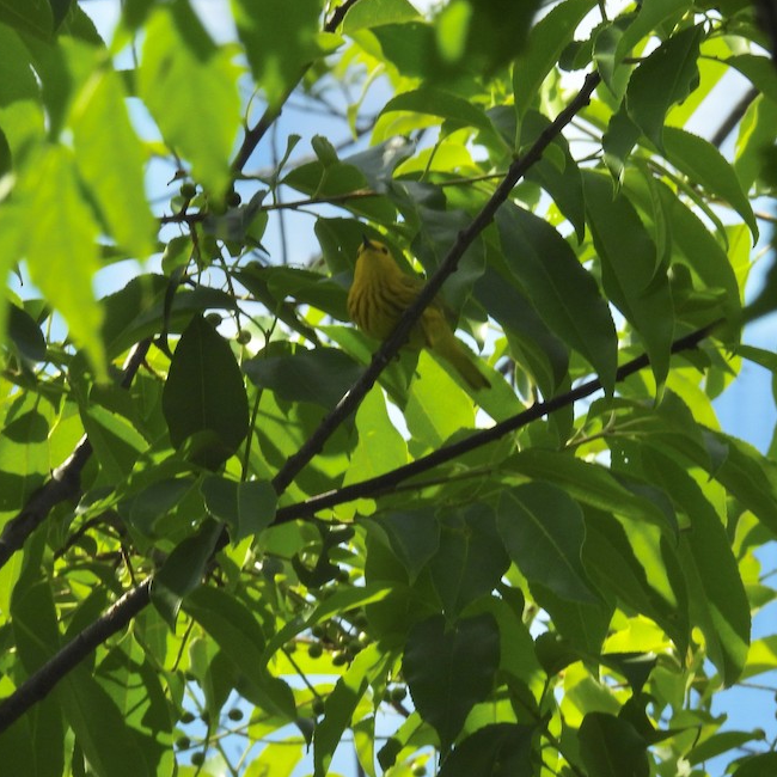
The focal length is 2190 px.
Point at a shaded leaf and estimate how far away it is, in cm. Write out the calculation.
Position in the image: (451, 668)
Endpoints: (440, 740), (467, 617)
Apparent span = √((467 − 440)² + (740 − 617)²) = 126 px
Actual span ≈ 8.3 cm
Depth = focal length × actual span ÷ apparent span = 2190 × 8.3 ÷ 126 = 144.3 cm
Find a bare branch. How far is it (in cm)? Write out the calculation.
Position in the image: (475, 438)
Endpoints: (273, 519), (716, 325)
Apparent span = √((716 − 273)² + (519 − 325)²) = 484 px
Actual span ≈ 32.0 cm
Depth = focal length × actual span ÷ apparent span = 2190 × 32.0 ÷ 484 = 144.8 cm
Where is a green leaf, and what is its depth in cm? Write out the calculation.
Position in the image: (46, 249)
Endpoints: (35, 151), (95, 368)
Apparent span = √((95 − 35)² + (368 − 151)²) = 225 px
Actual span ≈ 8.8 cm
Depth = focal length × actual span ÷ apparent span = 2190 × 8.8 ÷ 225 = 85.7 cm
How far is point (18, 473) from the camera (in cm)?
157.3
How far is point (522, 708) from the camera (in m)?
1.554
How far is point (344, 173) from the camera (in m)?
1.539
